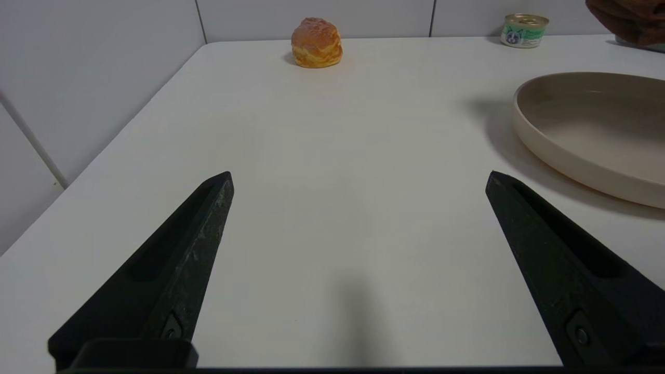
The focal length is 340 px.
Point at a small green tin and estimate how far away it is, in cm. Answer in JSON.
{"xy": [525, 30], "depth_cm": 55.3}
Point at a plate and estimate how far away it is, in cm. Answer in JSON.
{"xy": [587, 135], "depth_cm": 35.1}
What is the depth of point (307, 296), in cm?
22.8
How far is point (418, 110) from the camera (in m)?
0.410
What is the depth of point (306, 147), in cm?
35.6
